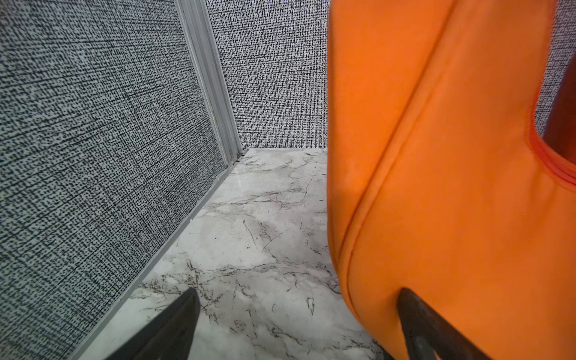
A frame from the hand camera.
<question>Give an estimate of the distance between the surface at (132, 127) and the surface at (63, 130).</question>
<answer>It comes to 79 millimetres.</answer>
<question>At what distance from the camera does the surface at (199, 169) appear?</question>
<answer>Depth: 438 millimetres.</answer>
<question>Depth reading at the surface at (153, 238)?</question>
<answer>Depth: 334 millimetres.</answer>
